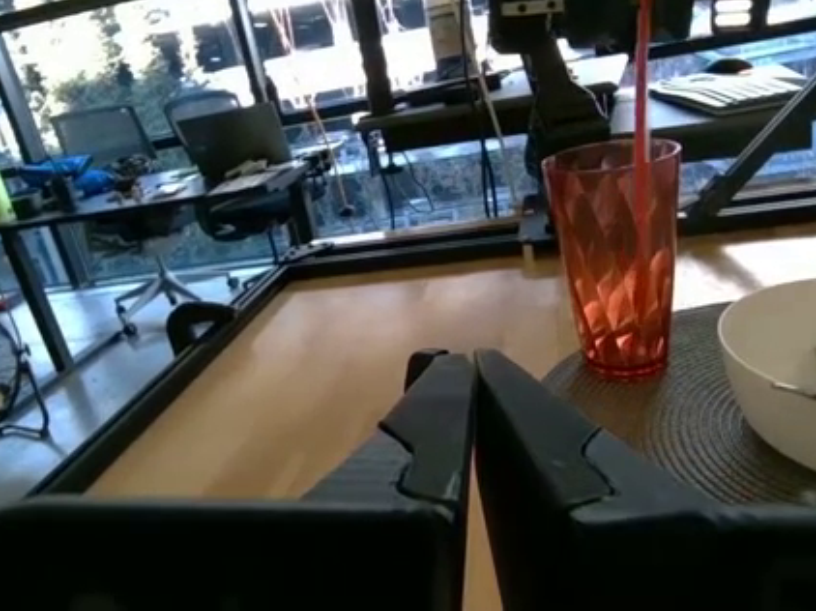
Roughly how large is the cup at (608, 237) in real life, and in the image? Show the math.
Real size: about 17.7 cm
Endpoints: (603, 375), (612, 141)
Apparent size = sqrt((612 - 603)^2 + (375 - 141)^2) = 234 px
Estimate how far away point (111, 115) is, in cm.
354.9
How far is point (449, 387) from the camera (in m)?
0.087
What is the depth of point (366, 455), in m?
0.068
